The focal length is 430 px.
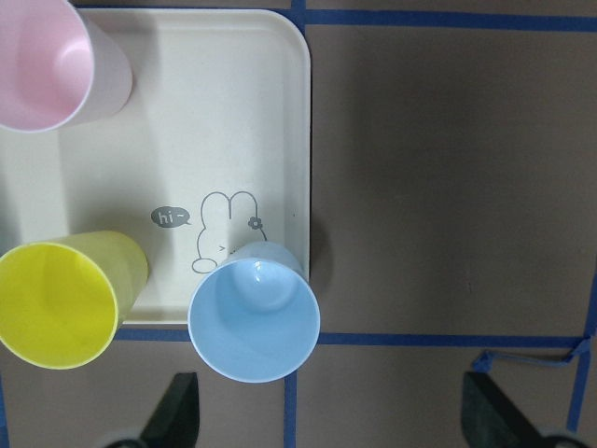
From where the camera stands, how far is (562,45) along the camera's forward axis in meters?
0.302

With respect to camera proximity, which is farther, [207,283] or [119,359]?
[119,359]

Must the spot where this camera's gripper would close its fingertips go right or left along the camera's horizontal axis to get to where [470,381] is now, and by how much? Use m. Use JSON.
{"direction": "right", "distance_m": 0.042}

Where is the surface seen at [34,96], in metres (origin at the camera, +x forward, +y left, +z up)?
(0.270, 0.167, 0.081)

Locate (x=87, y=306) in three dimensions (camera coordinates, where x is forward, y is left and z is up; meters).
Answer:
(0.310, 0.153, -0.058)

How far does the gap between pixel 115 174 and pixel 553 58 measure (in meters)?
0.324

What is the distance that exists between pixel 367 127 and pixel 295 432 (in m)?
0.256

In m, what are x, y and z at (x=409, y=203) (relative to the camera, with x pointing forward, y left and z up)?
(0.325, -0.081, 0.017)

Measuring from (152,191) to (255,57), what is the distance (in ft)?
0.400

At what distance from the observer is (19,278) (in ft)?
0.859

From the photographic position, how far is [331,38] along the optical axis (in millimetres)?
300

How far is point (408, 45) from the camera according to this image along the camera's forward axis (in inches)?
11.86

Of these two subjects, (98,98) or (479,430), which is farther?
(98,98)

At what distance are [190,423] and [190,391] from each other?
0.033ft

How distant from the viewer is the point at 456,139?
315mm

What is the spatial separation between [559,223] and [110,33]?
0.353 m

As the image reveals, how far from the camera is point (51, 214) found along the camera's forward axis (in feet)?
1.053

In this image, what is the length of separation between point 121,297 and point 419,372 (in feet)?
0.781

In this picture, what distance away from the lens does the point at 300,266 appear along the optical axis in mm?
321

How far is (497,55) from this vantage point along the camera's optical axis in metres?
0.303

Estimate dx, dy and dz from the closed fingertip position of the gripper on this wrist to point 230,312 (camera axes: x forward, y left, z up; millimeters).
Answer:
(150, 63, -5)

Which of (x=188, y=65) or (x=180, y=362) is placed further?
(x=180, y=362)

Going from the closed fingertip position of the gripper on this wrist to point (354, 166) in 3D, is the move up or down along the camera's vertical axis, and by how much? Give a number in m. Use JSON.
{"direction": "up", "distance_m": 0.101}

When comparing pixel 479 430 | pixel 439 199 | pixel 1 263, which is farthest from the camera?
pixel 439 199

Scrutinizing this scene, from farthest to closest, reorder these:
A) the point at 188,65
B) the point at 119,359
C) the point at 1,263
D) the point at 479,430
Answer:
the point at 119,359 > the point at 188,65 > the point at 1,263 > the point at 479,430

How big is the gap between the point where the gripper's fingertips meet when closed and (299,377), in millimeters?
206

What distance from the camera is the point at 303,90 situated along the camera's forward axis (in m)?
0.304
